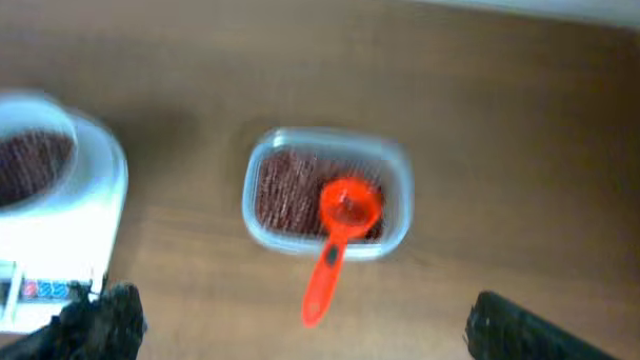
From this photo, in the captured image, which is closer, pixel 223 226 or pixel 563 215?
pixel 223 226

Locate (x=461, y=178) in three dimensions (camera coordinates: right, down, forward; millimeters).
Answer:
(182, -2, 443)

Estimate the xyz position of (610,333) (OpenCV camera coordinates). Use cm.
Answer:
(33.0, 17.4, 39.4)

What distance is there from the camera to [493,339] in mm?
85

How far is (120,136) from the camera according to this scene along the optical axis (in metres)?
0.413

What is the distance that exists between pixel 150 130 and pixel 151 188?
79mm

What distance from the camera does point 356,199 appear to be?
1.199 feet

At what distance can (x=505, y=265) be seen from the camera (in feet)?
1.339

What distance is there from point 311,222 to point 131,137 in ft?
0.824

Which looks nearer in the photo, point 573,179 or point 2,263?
point 2,263

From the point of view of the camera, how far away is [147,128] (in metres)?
0.420

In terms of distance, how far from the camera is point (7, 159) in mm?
338

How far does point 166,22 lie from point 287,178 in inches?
12.42

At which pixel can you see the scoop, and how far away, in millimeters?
(340, 228), 337 millimeters

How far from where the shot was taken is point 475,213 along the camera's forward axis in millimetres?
427

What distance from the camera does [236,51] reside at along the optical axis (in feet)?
1.558

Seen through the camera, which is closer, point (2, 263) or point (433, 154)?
point (2, 263)

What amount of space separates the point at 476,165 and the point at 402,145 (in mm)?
100
